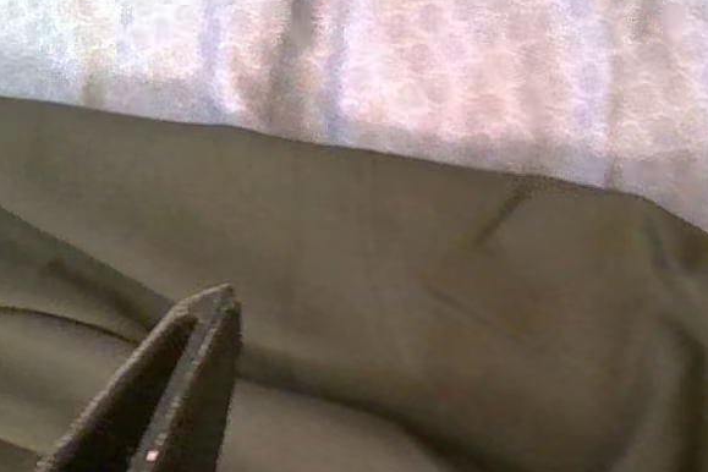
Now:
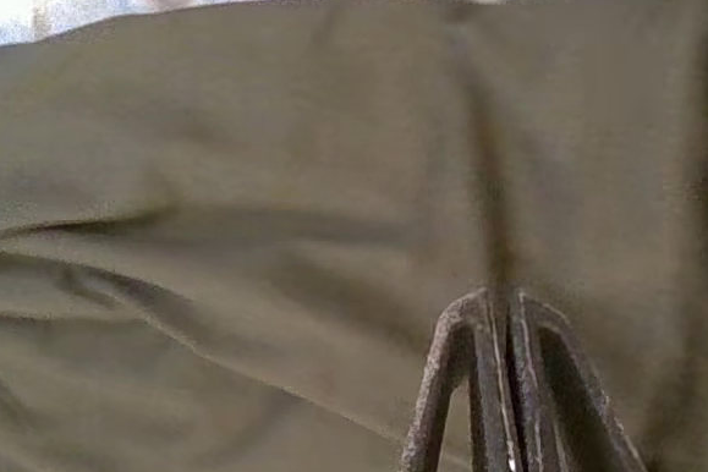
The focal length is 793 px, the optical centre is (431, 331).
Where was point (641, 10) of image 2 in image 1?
out of view
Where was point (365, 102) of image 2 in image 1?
[530, 327]
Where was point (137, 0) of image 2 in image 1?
[235, 108]
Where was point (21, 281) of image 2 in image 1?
[9, 409]
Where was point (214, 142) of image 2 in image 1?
[308, 317]
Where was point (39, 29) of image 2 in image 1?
[91, 100]
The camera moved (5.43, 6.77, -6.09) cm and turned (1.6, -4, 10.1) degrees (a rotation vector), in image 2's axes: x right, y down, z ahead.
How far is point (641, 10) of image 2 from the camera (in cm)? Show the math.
Same point in image 1: out of view, so can't triangulate
Depth ≈ 20.2 cm
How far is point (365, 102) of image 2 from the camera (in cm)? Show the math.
Same point in image 1: (530, 327)
Lens distortion: small
Corrected for the turn = (530, 327) rotated by (-1.6, 4, -10.1) degrees = (586, 327)
Disparity in y = 327 - 102 = 225 px
Pixels from centre = 327 - 331 = -4 px
Depth = (focal length × move down - pixels from centre × move ahead) / disparity = (793 × 6.77 - (-4) × (-6.09)) / 225 = (5368.61 - 24.36) / 225 = 5344.25 / 225 = 23.8 cm
